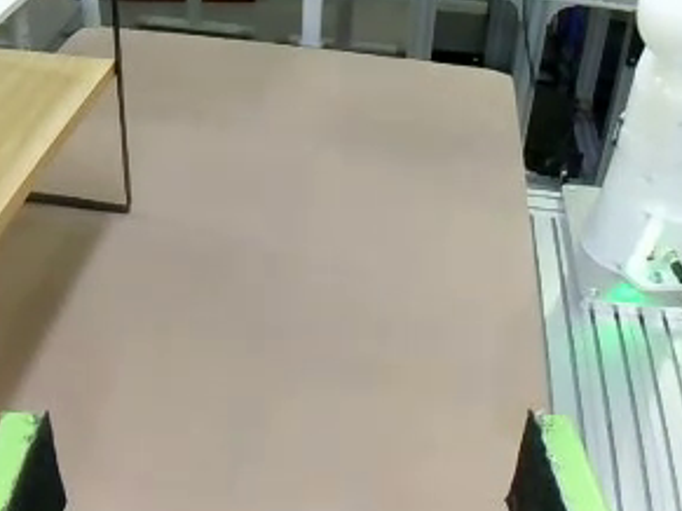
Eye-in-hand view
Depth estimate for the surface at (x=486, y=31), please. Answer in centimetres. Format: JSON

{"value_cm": 275.2}

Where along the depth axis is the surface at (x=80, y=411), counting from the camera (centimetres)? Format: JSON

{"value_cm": 60.5}

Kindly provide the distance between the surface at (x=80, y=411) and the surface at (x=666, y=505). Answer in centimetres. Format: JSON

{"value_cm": 53.4}

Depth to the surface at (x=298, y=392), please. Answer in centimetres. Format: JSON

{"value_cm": 64.0}

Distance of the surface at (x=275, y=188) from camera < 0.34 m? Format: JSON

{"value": false}

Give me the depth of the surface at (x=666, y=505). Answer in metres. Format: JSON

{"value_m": 0.746}

